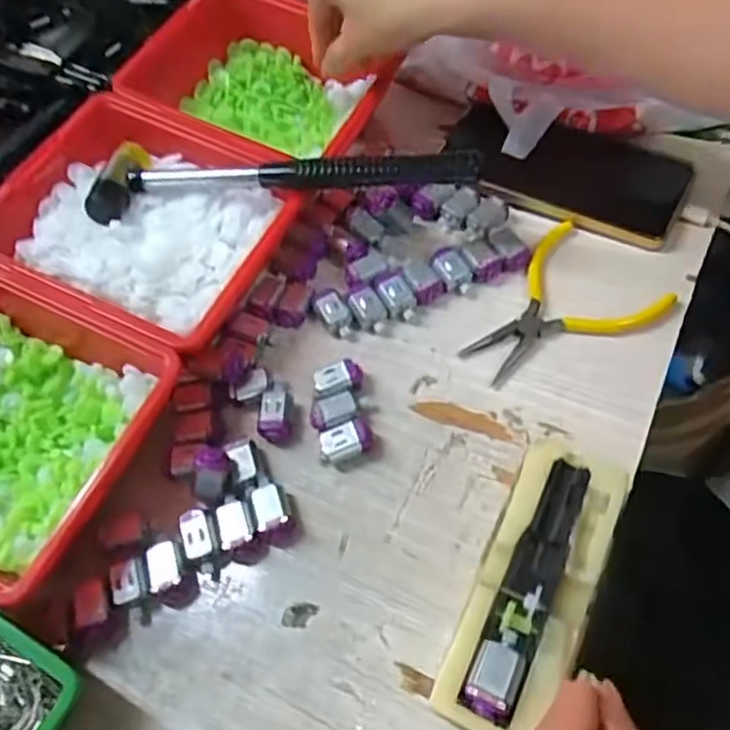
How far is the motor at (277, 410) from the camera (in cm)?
37.0
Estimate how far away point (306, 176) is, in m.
0.383
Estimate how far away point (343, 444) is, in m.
0.345
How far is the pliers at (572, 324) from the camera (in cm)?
38.7
